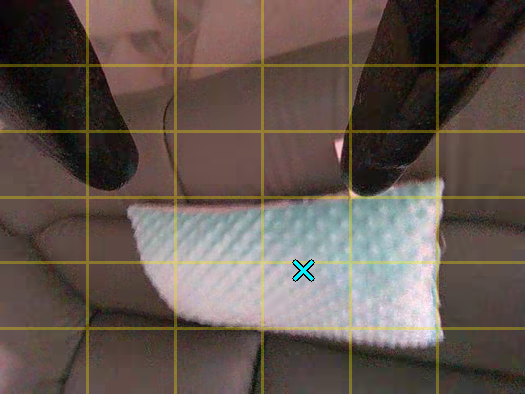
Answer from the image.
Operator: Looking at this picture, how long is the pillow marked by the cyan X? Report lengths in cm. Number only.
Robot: 40.1
